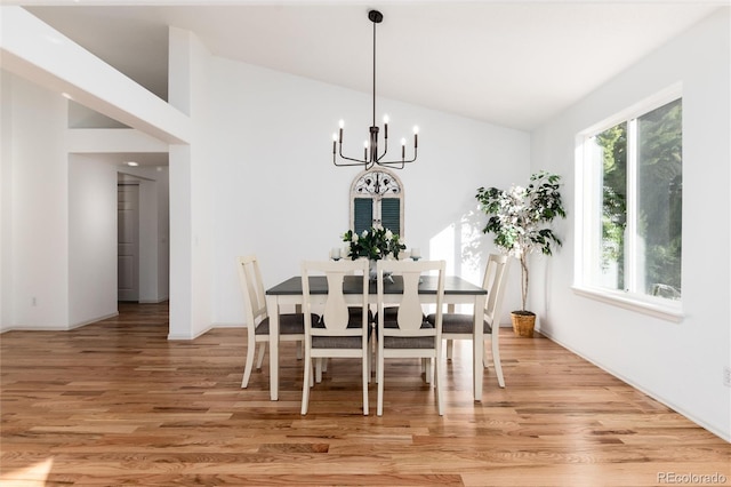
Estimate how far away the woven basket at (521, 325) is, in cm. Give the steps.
Opposite edges: (523, 310), (523, 337)
Real size ≈ 31.4 cm
Apparent size = 337 − 310 = 27 px
Focal length ≈ 430 px
Distance from the camera = focal length × real size ÷ apparent size = 430 × 31.4 ÷ 27 = 500.1 cm
